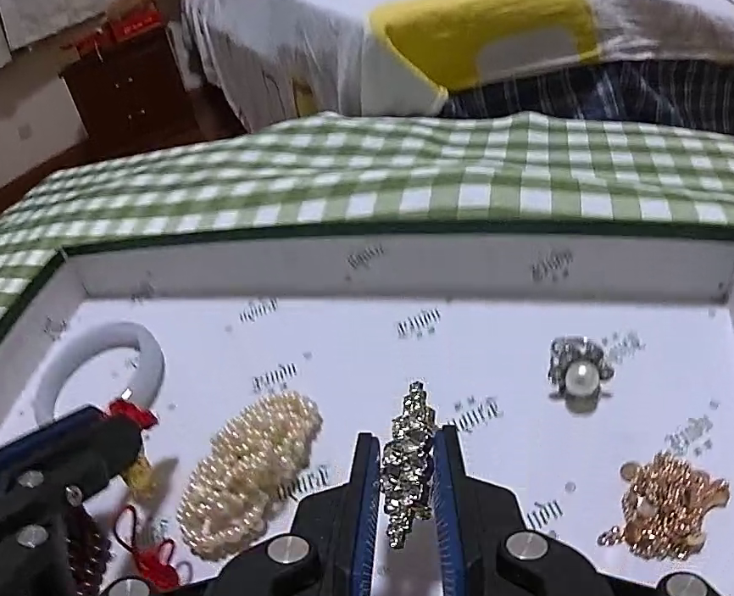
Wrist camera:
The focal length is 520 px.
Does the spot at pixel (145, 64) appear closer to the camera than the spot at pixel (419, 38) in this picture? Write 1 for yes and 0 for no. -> 0
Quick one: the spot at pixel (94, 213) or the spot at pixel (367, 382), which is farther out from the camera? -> the spot at pixel (94, 213)
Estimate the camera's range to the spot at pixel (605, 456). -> 5.6 inches
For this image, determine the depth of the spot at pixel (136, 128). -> 74.5 inches
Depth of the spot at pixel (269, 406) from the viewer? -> 6.6 inches
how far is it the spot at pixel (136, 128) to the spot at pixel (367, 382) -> 81.8 inches
